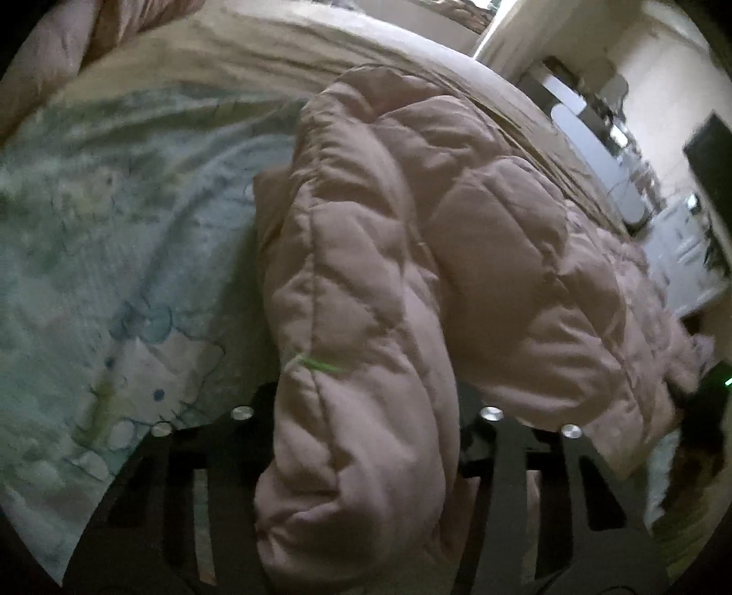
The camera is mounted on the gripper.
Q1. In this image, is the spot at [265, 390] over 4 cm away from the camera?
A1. Yes.

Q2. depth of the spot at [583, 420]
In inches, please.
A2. I'd estimate 3.7 in.

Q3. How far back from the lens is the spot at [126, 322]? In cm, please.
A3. About 8.8 cm.

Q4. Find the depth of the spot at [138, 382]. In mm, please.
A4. Around 80 mm.

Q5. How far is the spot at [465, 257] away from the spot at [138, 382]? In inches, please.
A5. Looks like 5.9 in.

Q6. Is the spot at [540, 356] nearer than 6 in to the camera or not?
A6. Yes.

